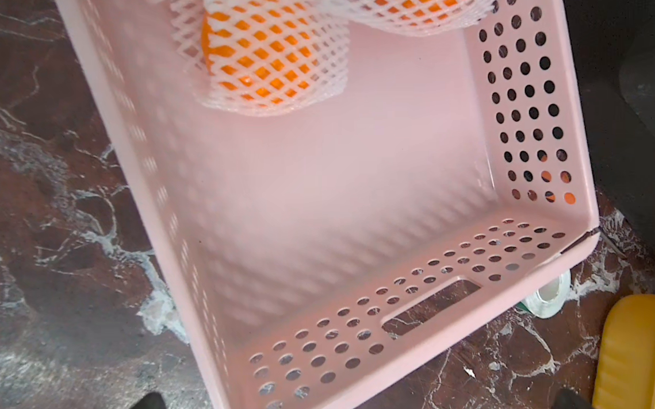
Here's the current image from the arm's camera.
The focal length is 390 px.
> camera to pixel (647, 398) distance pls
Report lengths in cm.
32.7 cm
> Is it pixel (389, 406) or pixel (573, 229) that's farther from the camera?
pixel (389, 406)
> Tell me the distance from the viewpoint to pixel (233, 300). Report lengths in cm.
25.2 cm
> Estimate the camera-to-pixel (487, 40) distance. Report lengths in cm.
27.0 cm
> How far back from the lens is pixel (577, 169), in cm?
24.2 cm
